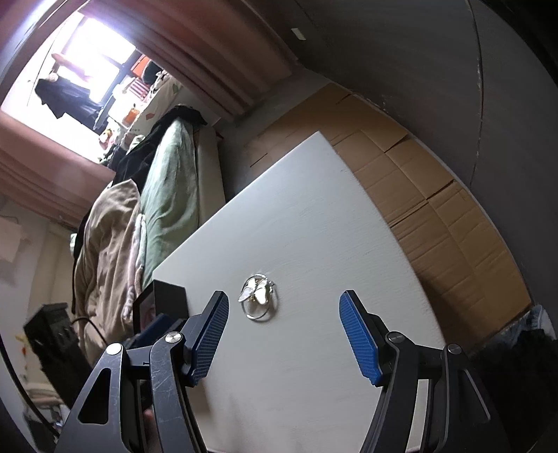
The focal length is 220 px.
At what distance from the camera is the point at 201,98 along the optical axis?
1200mm

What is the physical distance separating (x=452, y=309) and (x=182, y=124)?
1392 millimetres

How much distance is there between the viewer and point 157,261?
47.0 cm

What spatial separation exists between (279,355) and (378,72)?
2.657 ft

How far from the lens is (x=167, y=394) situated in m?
0.043

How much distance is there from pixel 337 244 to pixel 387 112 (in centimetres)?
81.6

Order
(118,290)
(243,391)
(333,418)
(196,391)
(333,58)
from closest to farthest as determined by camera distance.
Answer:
(333,418), (243,391), (196,391), (118,290), (333,58)

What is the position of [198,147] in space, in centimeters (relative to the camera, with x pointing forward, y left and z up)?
(103.6, 42.4, 42.2)

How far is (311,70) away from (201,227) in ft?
4.627

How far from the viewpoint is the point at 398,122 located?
686mm

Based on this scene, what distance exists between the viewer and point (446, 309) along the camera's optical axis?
1.317ft

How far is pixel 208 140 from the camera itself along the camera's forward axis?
3.965ft

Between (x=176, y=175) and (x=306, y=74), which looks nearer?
(x=176, y=175)

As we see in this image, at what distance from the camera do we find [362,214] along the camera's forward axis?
0.188m

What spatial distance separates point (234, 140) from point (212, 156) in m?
0.328

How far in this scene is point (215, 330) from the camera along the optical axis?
89 millimetres

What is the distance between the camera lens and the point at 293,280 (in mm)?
209

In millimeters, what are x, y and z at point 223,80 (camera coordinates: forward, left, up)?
(1150, 364, 967)

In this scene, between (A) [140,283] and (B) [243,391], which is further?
(A) [140,283]

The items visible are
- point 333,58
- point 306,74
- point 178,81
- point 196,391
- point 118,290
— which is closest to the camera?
point 196,391

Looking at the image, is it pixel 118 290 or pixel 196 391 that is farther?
pixel 118 290

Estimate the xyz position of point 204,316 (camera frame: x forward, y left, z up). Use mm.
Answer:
(89, 34, -41)

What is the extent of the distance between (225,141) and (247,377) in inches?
60.30
